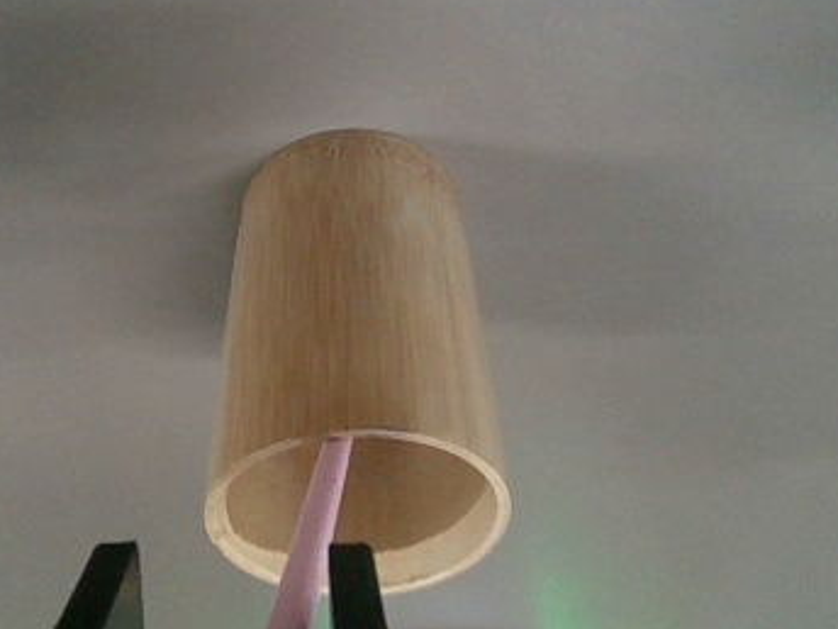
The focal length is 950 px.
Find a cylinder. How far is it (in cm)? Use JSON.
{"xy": [352, 320], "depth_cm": 27.0}
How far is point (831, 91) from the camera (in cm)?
30.3
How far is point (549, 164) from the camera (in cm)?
32.6
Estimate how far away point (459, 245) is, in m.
0.316
